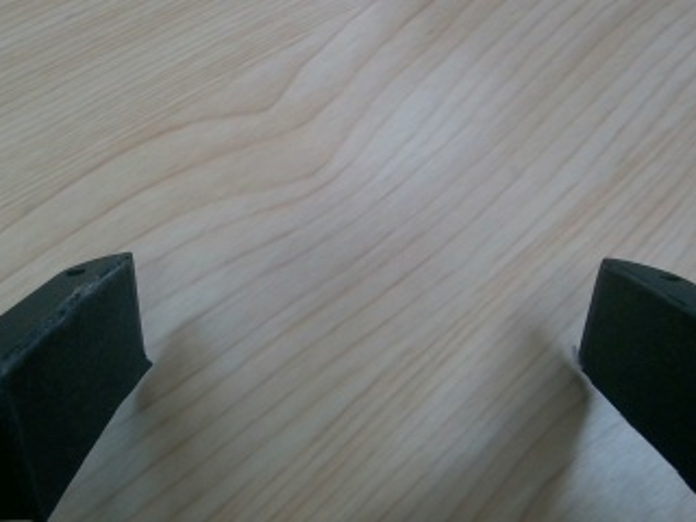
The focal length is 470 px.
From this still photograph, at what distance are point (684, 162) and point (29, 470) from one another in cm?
15.9

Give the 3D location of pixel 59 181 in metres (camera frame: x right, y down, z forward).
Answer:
(-0.077, -0.021, 0.121)

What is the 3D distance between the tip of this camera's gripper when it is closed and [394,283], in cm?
0.9

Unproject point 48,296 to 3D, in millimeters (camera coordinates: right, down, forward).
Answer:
(-46, 5, 69)

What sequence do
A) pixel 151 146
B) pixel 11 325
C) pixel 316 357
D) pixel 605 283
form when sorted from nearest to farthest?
pixel 11 325 → pixel 605 283 → pixel 316 357 → pixel 151 146

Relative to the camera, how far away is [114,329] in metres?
0.077

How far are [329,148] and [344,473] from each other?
0.267 feet

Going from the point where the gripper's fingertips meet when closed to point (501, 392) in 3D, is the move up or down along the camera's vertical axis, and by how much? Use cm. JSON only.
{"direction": "down", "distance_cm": 2.2}

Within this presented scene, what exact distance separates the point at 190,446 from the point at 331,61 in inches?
4.43

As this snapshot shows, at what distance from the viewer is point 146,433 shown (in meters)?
0.098

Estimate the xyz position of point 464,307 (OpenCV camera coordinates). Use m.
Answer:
(0.027, 0.011, 0.115)

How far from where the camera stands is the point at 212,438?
9.9cm

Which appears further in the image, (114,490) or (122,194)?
(122,194)

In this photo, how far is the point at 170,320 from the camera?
108 mm

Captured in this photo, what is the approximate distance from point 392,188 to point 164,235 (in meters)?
0.060

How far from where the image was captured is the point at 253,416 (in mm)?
101

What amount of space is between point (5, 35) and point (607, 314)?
0.599 ft

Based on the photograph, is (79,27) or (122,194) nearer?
(122,194)

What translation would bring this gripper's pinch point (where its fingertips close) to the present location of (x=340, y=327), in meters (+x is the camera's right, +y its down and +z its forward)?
(-0.004, 0.008, -0.004)

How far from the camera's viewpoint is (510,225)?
124mm

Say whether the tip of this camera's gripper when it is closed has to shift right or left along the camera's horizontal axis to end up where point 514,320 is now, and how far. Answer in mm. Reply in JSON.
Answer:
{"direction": "right", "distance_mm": 37}

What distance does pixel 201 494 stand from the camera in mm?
94

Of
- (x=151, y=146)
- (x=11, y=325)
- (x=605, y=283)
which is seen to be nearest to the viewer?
(x=11, y=325)

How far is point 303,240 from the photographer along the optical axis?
118 mm

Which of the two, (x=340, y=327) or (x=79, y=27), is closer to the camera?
(x=340, y=327)

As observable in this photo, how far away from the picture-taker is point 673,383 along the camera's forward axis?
75 mm

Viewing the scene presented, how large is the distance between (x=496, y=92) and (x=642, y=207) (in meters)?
0.050
